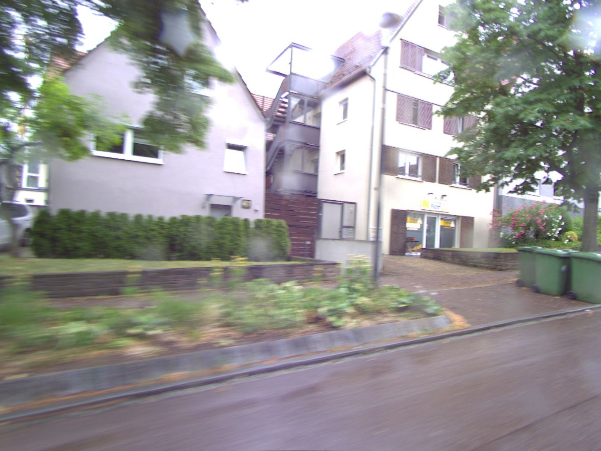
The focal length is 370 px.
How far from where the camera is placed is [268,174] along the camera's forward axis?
28202mm

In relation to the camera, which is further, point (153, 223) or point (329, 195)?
point (329, 195)

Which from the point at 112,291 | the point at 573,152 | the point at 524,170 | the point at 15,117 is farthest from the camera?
the point at 524,170

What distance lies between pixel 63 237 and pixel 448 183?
1774 cm

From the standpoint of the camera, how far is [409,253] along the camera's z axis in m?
17.5

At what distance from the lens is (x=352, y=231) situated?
1782 centimetres

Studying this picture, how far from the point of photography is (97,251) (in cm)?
1089

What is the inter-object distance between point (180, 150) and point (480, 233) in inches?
772

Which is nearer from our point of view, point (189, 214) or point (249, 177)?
point (189, 214)

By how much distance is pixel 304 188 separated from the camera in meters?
22.2

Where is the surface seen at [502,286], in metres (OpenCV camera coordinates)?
(5.17, 1.49, 9.44)

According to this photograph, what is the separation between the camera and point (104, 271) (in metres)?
7.16

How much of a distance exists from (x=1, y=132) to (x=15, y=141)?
1.72 metres

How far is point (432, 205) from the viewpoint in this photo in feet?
63.9

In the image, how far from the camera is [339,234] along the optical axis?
17412 mm

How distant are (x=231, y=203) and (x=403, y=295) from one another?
31.1 ft

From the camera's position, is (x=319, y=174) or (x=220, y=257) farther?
(x=319, y=174)

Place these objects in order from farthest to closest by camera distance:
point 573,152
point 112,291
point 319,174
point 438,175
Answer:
1. point 319,174
2. point 438,175
3. point 573,152
4. point 112,291

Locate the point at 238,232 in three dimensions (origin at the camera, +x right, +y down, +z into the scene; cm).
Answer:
(-194, 21, 1158)

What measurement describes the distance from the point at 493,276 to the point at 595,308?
12.9 ft

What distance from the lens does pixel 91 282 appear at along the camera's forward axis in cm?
705

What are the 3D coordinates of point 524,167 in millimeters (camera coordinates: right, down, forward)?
(7744, -1913, 12799)

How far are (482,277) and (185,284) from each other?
8.51 m
